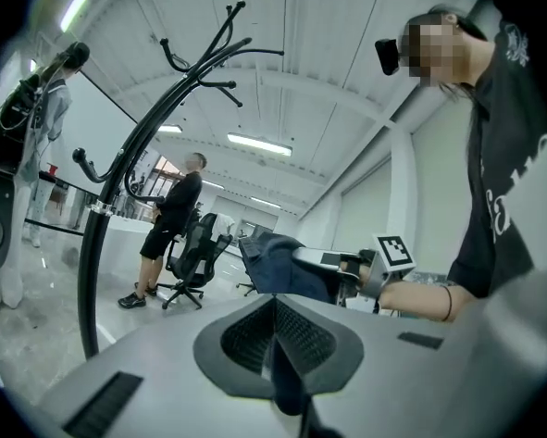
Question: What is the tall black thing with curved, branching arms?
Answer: It's a coat rack.

Question: Quick one: point [324, 269] or point [198, 105], which is farther out from the camera?
Answer: point [198, 105]

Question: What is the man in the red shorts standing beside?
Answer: His shorts are black, not red, and he's standing beside an office chair.

Question: Compute the depth of the cloth @ [274, 264] in camera coordinates. (Unit: meters) A rough figure will do. Digits only.
Answer: 0.2

Question: Who's closer to the camera, point [293, 149] or point [177, 190]?
Answer: point [177, 190]

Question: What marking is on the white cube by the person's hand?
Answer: A black-and-white square marker pattern

